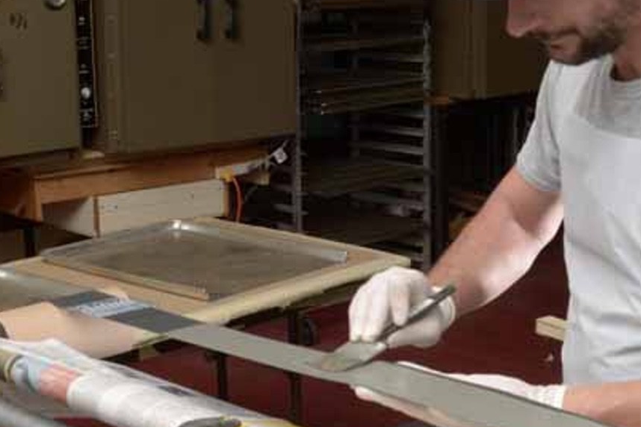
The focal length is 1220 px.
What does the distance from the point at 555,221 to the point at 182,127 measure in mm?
2920

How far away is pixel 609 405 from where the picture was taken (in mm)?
1234

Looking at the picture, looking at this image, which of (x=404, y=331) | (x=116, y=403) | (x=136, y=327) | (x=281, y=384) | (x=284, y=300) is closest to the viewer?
(x=116, y=403)

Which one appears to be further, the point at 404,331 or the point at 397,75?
the point at 397,75

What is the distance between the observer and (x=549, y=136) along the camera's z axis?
155 cm

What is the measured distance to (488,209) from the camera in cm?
168

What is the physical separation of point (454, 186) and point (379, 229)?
2.83 ft

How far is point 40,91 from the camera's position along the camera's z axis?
4.15 meters

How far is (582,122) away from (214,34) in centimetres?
320

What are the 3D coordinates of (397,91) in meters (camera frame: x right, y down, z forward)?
(0.33, -0.52, 5.22)

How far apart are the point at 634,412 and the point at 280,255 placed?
1.77m

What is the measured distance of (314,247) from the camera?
2.98 m

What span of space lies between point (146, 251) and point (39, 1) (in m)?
1.47

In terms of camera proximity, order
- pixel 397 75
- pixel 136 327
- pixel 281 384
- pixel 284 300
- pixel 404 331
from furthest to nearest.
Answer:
pixel 397 75 → pixel 281 384 → pixel 284 300 → pixel 404 331 → pixel 136 327

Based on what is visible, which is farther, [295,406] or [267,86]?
[267,86]

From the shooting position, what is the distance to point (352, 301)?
58.4 inches

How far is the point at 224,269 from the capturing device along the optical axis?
2799 millimetres

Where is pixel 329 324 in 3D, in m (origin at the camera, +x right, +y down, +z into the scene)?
(0.03, 0.44, 4.82)

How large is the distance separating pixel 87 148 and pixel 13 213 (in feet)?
1.13

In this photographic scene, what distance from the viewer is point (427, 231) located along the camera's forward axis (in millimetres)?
5400

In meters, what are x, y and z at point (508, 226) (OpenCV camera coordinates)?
(0.26, 0.02, 1.66)

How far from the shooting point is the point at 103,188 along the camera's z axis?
4351mm

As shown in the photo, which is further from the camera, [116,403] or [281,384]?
[281,384]
